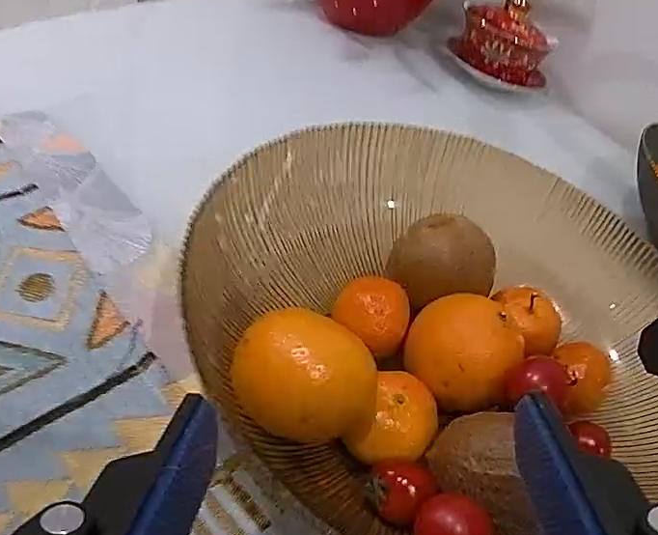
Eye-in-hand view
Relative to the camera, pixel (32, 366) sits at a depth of 9.1 inches.
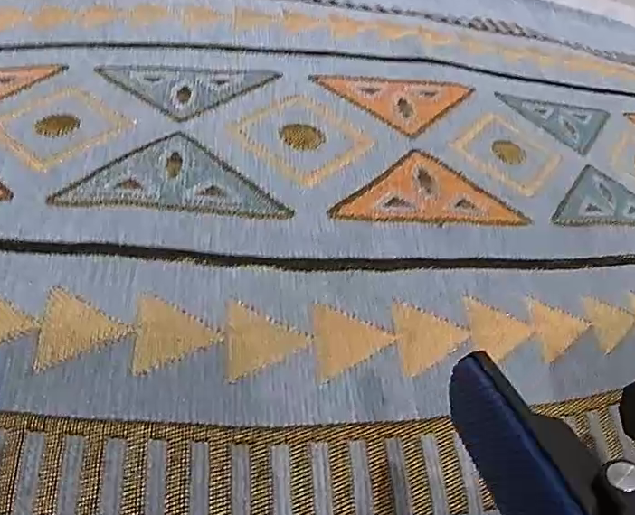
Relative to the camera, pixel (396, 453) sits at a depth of 5.8 inches.
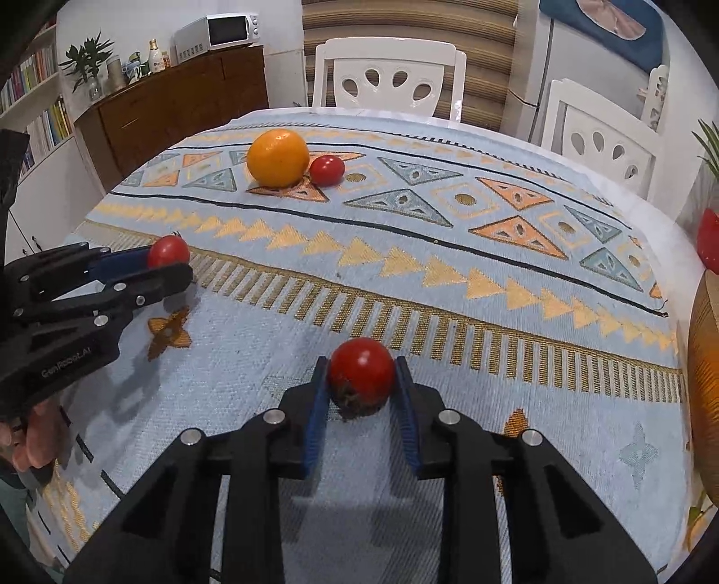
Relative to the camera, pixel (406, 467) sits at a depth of 3.9 inches.
